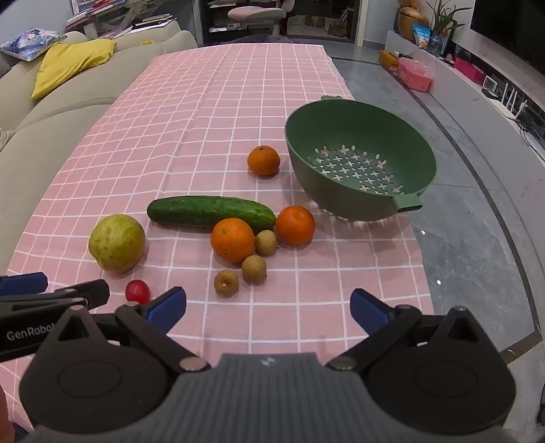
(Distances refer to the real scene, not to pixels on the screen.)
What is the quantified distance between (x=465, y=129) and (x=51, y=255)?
1988 millimetres

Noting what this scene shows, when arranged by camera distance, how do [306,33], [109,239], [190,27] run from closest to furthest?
[109,239], [190,27], [306,33]

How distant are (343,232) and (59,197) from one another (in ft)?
1.583

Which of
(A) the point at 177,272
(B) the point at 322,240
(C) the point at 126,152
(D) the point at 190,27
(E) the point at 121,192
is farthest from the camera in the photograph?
(D) the point at 190,27

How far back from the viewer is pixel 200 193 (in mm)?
341

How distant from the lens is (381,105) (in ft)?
4.305

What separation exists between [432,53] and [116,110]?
225.3cm

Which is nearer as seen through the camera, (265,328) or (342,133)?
(265,328)

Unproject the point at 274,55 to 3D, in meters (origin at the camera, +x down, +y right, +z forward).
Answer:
(-0.561, 0.017, 0.689)

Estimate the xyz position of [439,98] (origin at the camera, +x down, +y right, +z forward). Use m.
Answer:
(-0.979, 1.275, 1.416)

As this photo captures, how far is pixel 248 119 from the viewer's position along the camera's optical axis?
44.6 cm

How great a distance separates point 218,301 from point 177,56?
91.8 centimetres

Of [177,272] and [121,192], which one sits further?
[121,192]

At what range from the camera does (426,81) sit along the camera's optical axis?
1.442 metres

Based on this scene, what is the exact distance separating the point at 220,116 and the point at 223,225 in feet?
0.966

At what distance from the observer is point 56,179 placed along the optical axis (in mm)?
381

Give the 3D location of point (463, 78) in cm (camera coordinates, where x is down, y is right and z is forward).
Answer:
(-103.4, 132.4, 112.8)

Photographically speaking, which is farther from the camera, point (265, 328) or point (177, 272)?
point (177, 272)

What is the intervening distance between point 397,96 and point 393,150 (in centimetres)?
149.3

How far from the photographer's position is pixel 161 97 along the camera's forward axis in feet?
1.738

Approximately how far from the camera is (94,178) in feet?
1.218

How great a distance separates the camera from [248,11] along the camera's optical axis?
4.874 feet

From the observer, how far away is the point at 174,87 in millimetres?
563
